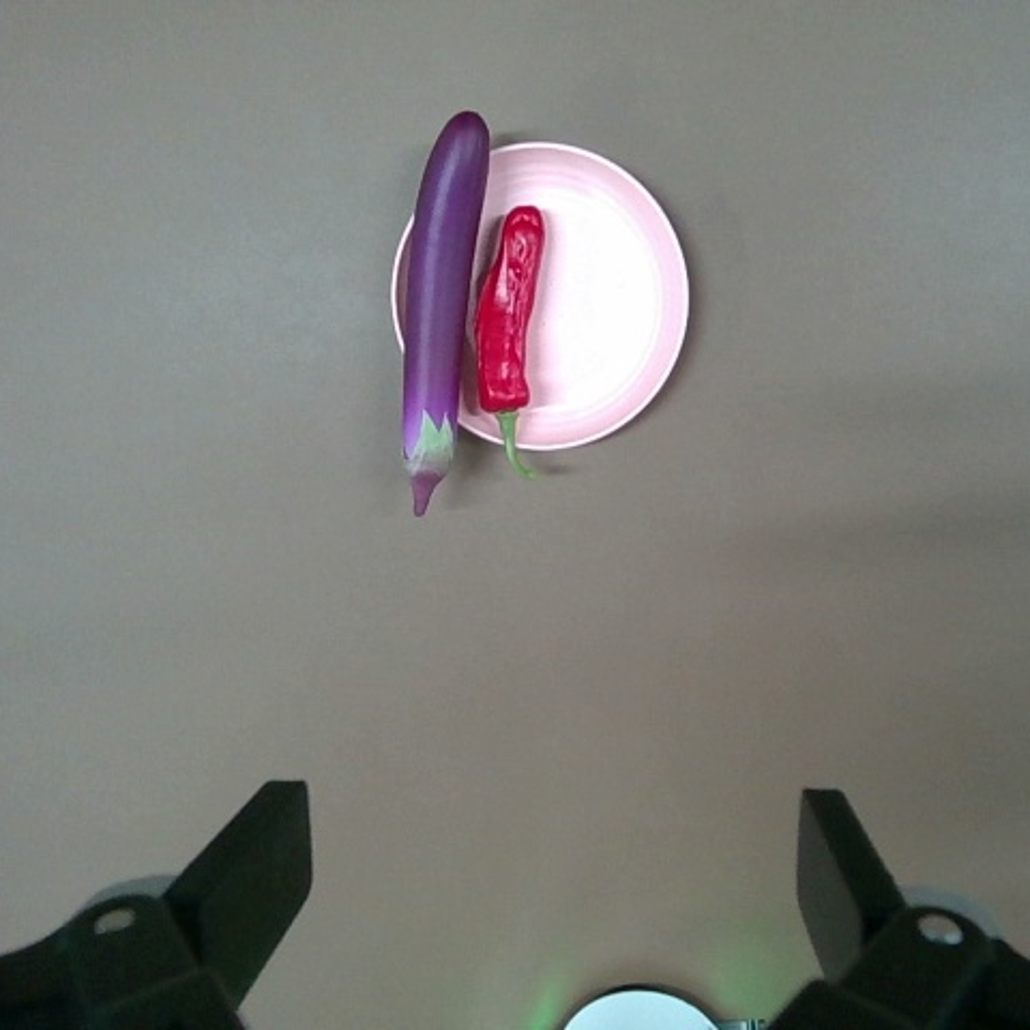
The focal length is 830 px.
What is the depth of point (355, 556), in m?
0.621
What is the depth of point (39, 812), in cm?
68.0
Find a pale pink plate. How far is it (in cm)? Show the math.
Pixel: (608, 327)
Opposite edges: (544, 142), (622, 426)
Size in pixels = √((622 - 544)² + (426 - 142)²) = 295 px
Actual size ≈ 18.9 cm
Depth = focal length · actual size / size in pixels = 830 · 18.9 / 295 = 53.2 cm
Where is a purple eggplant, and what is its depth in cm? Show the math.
Pixel: (445, 224)
Opposite edges: (413, 494), (459, 114)
Size in pixels = √((459 - 413)² + (494 - 114)²) = 383 px
Actual size ≈ 23.6 cm
Depth = focal length · actual size / size in pixels = 830 · 23.6 / 383 = 51.1 cm
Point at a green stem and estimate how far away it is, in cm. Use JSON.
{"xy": [507, 417], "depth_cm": 56.6}
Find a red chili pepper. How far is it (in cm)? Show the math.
Pixel: (507, 290)
Opposite edges: (503, 437), (513, 208)
Size in pixels = √((513 - 503)² + (437 - 208)²) = 229 px
Actual size ≈ 14.9 cm
Depth = focal length · actual size / size in pixels = 830 · 14.9 / 229 = 54.0 cm
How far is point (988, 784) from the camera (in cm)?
64.2
